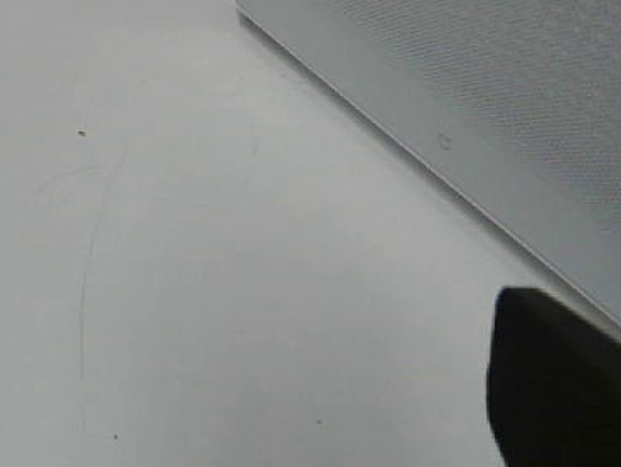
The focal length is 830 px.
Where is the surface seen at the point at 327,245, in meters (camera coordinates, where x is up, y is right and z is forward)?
(-0.006, 0.009, 0.444)

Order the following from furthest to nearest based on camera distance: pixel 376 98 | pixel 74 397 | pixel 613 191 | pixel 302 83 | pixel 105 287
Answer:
pixel 302 83
pixel 376 98
pixel 105 287
pixel 74 397
pixel 613 191

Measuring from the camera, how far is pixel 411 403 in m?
0.395

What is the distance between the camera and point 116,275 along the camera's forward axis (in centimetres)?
42.3

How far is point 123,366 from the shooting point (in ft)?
1.292

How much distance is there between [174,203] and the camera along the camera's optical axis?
0.454 m

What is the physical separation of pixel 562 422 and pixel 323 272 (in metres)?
0.329

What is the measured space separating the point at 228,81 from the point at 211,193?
90 mm

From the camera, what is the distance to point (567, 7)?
31.9 centimetres

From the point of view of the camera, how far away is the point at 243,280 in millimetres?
427

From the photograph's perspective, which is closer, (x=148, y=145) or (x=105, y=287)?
(x=105, y=287)

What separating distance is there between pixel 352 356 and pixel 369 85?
14.9cm

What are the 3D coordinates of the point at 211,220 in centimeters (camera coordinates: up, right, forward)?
(0.7, -5.4, 44.8)

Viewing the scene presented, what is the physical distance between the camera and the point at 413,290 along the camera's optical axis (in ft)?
1.414

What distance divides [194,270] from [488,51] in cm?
18.0

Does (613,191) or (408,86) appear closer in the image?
(613,191)

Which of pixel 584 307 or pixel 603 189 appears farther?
pixel 584 307

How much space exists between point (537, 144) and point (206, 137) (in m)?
0.195

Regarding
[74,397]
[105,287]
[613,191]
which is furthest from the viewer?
[105,287]

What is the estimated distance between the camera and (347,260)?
43.9cm

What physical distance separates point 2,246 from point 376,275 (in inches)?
7.73

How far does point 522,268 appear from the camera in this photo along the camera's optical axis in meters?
0.443

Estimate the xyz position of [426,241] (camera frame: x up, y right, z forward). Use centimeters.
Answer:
(-0.4, 6.1, 44.9)
